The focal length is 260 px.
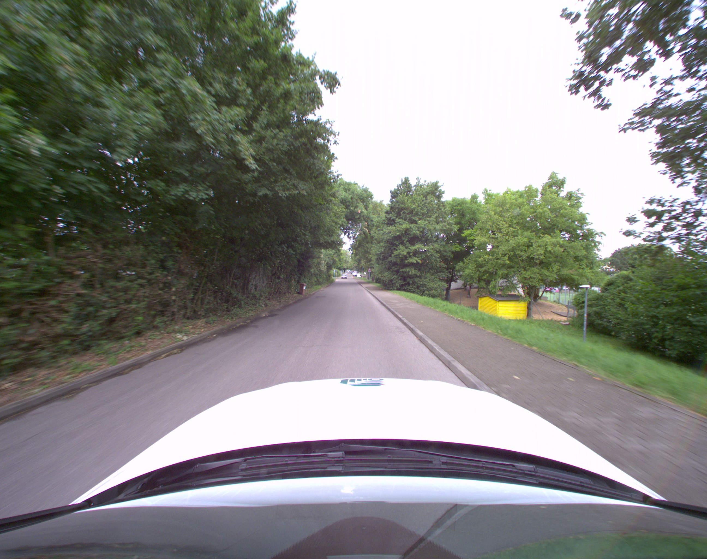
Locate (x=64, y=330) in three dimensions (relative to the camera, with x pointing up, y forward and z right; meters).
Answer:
(-0.85, 4.31, -4.79)

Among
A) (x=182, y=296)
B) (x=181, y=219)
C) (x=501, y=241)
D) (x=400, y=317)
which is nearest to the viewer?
(x=181, y=219)

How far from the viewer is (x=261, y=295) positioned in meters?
13.3

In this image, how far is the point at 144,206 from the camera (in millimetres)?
6111

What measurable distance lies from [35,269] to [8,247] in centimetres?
47

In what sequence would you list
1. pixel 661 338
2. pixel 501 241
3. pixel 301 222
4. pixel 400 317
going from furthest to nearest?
pixel 501 241, pixel 661 338, pixel 301 222, pixel 400 317

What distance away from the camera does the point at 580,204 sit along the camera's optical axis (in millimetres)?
24798

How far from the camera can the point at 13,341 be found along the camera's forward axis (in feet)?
11.9

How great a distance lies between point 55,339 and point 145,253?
2.18 metres

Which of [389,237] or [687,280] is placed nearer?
[687,280]

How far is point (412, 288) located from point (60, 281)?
24.9 metres

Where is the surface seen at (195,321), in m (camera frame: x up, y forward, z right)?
(-1.22, 7.47, -4.60)

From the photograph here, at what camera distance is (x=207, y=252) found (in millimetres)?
8194

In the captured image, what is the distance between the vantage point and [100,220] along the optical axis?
15.8ft

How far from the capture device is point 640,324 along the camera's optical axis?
14.8 metres

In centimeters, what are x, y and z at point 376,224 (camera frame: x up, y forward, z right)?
(909, 4582, 307)

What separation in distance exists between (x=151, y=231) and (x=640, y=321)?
2491 cm

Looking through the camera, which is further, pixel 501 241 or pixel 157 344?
pixel 501 241

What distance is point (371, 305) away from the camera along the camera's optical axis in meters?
14.5

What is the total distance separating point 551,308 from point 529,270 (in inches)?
420

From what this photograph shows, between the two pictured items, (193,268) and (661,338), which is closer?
(193,268)

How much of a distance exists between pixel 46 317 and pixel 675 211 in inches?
552

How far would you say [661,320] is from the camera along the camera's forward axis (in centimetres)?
1442
